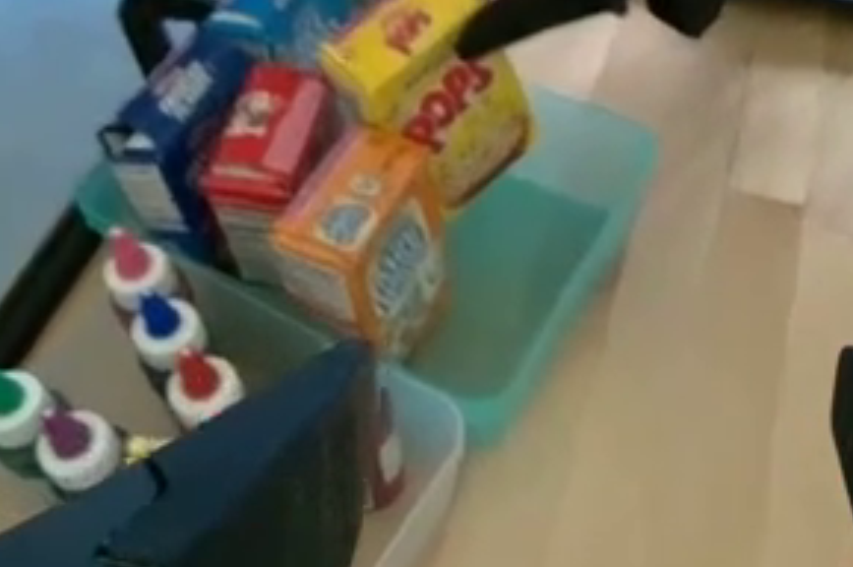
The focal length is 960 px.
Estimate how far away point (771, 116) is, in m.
0.61
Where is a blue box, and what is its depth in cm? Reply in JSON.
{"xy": [284, 13], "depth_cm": 47.8}
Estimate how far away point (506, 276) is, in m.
0.53
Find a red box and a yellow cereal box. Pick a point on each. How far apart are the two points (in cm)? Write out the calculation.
Red box: pixel (273, 146), depth ≈ 41.9 cm
Yellow cereal box: pixel (358, 237), depth ≈ 39.3 cm
Offset across the image ≈ 5.8 cm
Depth offset = 41.9 − 39.3 = 2.6 cm
Total distance = √(offset across the image² + depth offset²) = √(5.8² + 2.6²) = 6.4 cm
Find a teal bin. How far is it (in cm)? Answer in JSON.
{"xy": [541, 234], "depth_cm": 54.5}
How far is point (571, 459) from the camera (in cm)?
46.4
